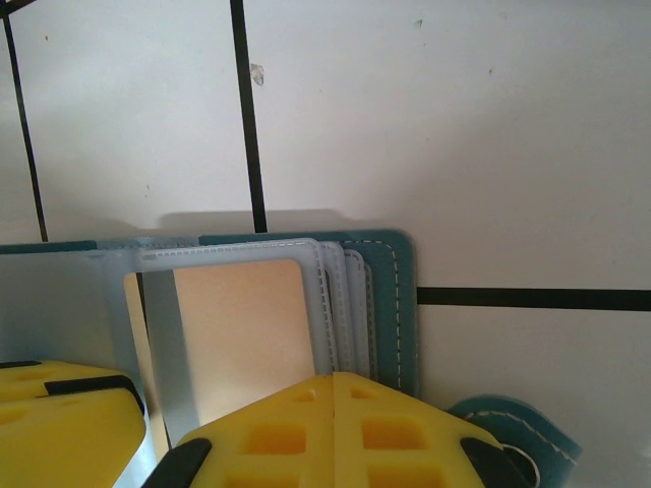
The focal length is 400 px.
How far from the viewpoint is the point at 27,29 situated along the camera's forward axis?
0.137 meters

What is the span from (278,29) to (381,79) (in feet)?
0.098

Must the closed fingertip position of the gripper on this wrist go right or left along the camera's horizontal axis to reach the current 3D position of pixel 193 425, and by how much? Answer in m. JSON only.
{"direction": "left", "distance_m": 0.041}

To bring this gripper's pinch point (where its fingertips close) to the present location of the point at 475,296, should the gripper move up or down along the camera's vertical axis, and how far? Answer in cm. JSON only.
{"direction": "up", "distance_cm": 2.4}

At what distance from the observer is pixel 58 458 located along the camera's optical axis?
0.088 metres

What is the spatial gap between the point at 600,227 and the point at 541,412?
1.54 inches

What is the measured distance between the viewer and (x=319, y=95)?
3.68 inches

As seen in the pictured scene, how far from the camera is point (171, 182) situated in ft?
0.387

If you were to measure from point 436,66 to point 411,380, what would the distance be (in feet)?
0.221

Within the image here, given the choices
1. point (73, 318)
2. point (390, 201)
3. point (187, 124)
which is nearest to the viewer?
point (390, 201)

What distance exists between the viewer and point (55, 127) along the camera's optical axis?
138 millimetres

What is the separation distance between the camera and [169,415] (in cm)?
11.9

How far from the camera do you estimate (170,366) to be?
0.383ft

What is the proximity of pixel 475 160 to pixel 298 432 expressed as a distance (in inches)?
2.44

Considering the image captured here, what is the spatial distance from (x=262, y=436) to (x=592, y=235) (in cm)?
7.0

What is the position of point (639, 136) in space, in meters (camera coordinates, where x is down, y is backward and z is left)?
(-0.019, -0.069, -0.054)

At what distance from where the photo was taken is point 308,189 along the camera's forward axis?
3.87 inches

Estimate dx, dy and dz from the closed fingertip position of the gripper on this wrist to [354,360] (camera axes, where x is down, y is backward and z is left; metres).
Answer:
(-0.008, 0.000, -0.005)

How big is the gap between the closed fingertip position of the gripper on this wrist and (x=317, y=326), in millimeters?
16

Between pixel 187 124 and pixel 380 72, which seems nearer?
pixel 380 72

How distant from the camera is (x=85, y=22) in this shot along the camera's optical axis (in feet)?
0.407

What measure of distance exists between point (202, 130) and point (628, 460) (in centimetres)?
12.2

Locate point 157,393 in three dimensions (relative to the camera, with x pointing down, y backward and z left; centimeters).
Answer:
(4.4, -11.9, 5.0)

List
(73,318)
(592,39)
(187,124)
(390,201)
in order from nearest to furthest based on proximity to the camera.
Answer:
1. (592,39)
2. (390,201)
3. (187,124)
4. (73,318)

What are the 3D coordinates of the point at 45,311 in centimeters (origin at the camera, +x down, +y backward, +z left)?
(2.2, -14.1, 9.9)

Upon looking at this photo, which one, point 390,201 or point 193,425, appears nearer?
point 390,201

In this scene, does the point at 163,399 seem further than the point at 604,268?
Yes
